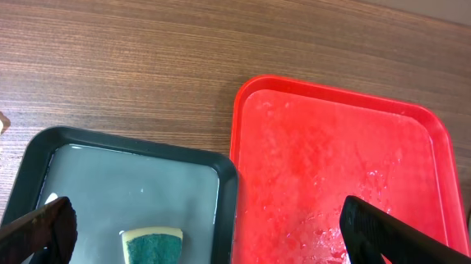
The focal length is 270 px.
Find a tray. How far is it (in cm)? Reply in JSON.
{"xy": [136, 183], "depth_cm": 26.8}
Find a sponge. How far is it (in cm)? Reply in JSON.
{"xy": [152, 243], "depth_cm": 22.9}
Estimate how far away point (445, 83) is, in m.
0.40
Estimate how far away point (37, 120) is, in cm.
27.0
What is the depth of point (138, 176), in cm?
27.0
